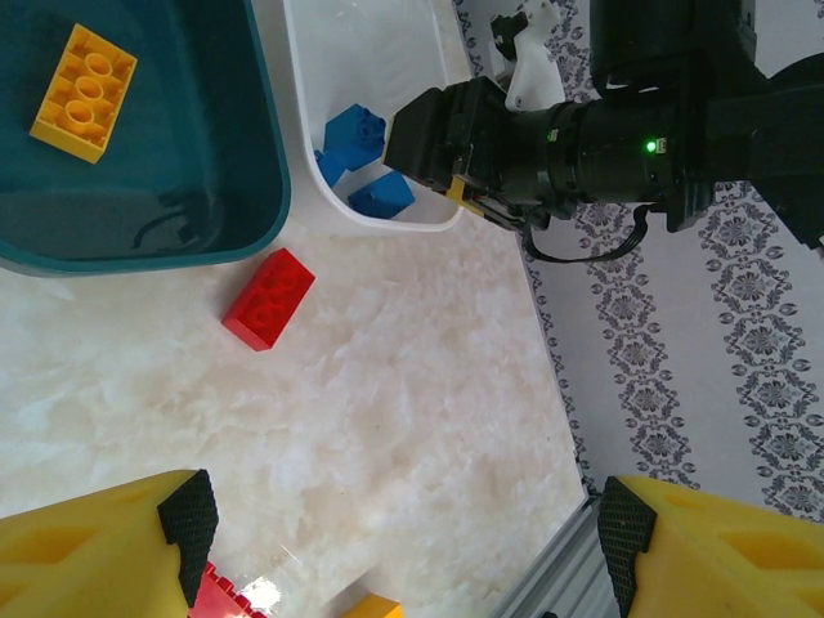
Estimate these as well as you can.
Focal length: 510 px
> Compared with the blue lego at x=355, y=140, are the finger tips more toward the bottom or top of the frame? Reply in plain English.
The finger tips are closer to the bottom edge than the blue lego at x=355, y=140.
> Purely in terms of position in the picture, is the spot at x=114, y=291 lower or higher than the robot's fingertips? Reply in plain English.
The spot at x=114, y=291 is higher in the picture.
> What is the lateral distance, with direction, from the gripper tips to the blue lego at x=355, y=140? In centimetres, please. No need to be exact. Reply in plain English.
It comes to 4 cm left.
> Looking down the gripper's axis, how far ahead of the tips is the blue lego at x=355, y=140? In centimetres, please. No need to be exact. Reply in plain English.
Roughly 33 cm.
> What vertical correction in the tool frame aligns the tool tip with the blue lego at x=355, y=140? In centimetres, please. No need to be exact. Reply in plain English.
I'd say 2 cm up.
